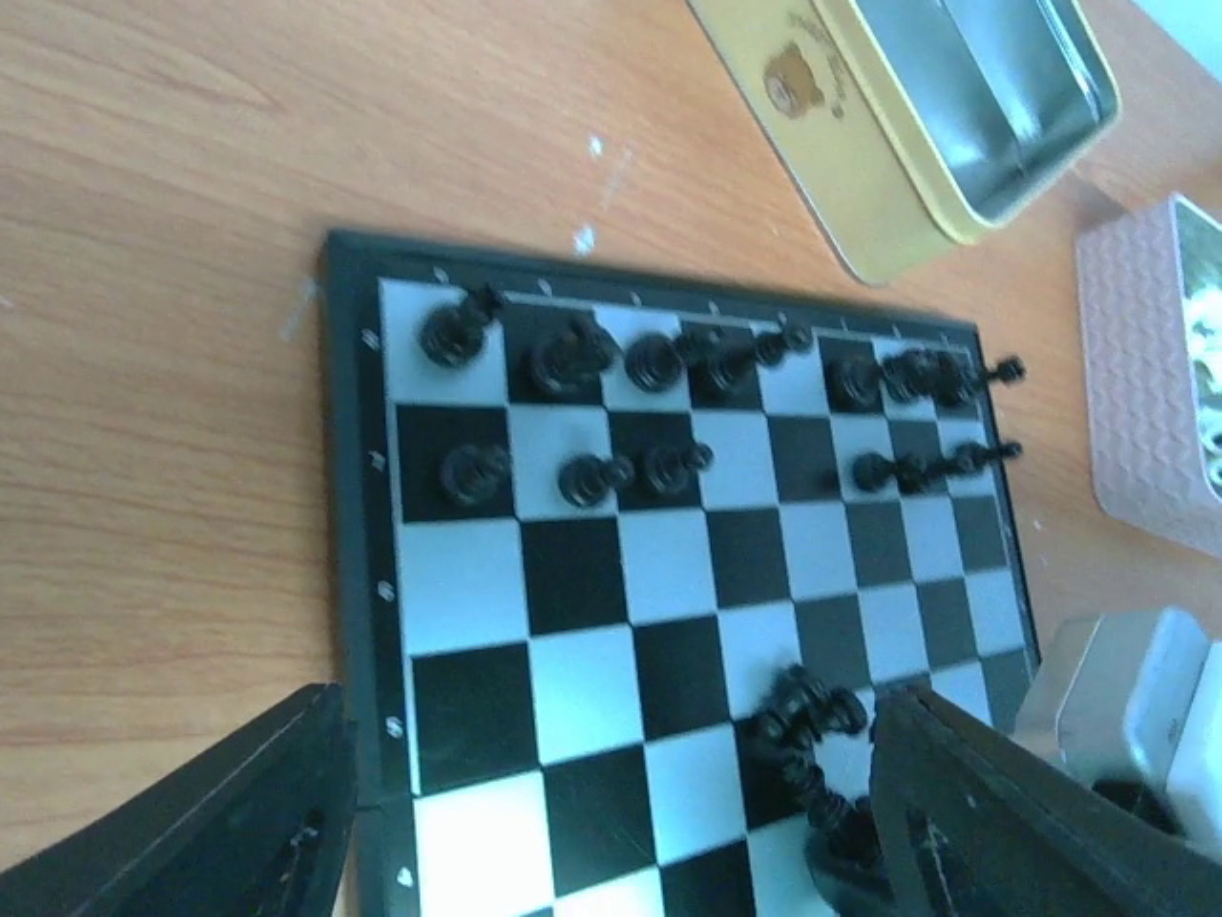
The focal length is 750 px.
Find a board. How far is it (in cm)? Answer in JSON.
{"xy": [562, 667], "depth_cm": 19.8}
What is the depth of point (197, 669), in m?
0.170
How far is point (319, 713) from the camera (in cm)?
8.3
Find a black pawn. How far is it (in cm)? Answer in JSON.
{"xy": [587, 478], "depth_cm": 20.8}
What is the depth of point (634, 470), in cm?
22.2
